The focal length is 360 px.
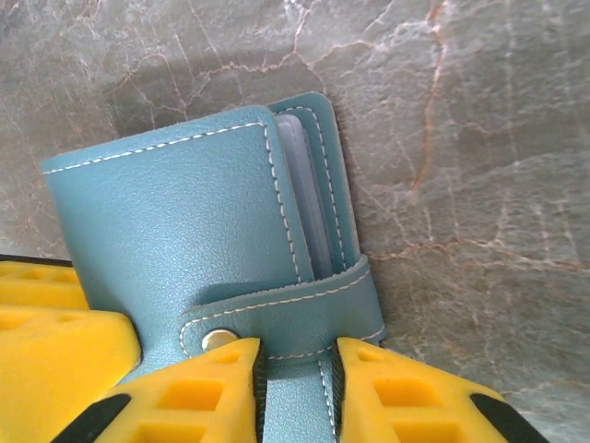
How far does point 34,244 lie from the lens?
0.175 metres

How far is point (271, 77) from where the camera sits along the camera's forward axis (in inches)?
3.62

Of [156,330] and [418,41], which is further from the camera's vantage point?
[156,330]

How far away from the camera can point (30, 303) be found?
0.109 m

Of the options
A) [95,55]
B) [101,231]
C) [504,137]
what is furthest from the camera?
[95,55]

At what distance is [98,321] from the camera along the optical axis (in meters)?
0.093

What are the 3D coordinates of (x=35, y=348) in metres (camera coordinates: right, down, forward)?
(-0.058, 0.029, 0.079)

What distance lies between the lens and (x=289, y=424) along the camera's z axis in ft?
0.324

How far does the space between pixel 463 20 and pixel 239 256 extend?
0.070 meters

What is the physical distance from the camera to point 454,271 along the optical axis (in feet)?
0.276

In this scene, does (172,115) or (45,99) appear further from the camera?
(45,99)

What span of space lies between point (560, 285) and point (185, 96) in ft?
0.349

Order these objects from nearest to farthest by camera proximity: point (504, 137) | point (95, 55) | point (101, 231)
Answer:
point (504, 137) < point (101, 231) < point (95, 55)

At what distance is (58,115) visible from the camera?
0.138 metres

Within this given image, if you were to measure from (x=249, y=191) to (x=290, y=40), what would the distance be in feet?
0.126

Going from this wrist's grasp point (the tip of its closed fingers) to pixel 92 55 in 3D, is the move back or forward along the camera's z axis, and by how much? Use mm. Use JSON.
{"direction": "forward", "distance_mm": 27}

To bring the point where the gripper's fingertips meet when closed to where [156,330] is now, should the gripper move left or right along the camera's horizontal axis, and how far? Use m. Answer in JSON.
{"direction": "left", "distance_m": 0.041}

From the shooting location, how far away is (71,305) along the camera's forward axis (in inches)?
4.39

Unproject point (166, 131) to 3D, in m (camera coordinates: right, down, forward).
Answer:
(-0.031, -0.021, 0.085)

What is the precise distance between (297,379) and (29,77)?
15.1 centimetres

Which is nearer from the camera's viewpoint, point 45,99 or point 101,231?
point 101,231

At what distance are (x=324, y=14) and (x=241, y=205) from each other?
48 millimetres

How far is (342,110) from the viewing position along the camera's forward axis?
86mm

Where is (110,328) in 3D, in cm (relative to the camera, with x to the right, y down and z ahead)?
(-5.0, 2.9, 9.5)

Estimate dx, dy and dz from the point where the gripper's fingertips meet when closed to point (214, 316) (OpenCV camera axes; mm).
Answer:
(-22, -10, -2)

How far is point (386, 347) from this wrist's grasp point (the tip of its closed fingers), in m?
0.024

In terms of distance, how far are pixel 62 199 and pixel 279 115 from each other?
0.211ft
